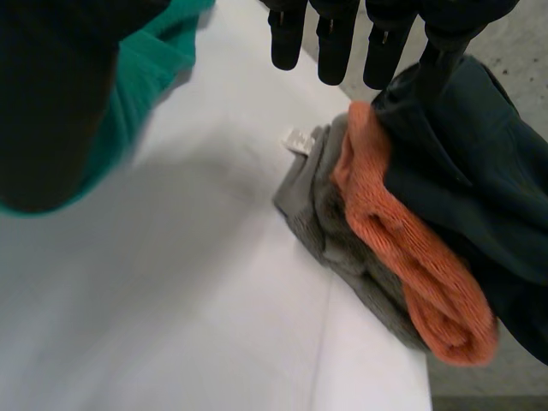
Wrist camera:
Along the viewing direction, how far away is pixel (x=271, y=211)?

approximately 266 mm

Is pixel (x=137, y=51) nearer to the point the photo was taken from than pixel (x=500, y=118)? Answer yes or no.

no

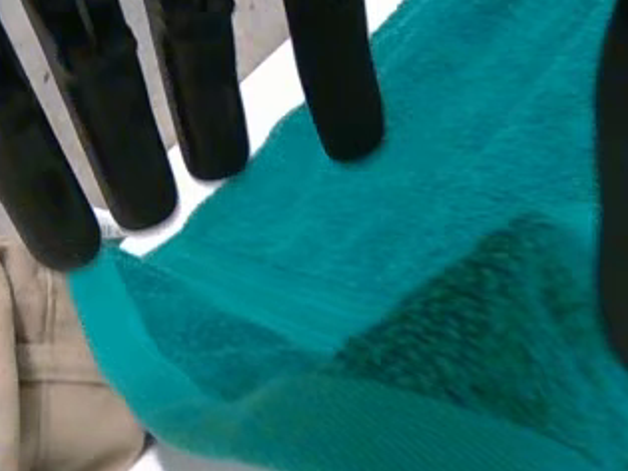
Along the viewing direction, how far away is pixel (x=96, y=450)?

approximately 289 mm

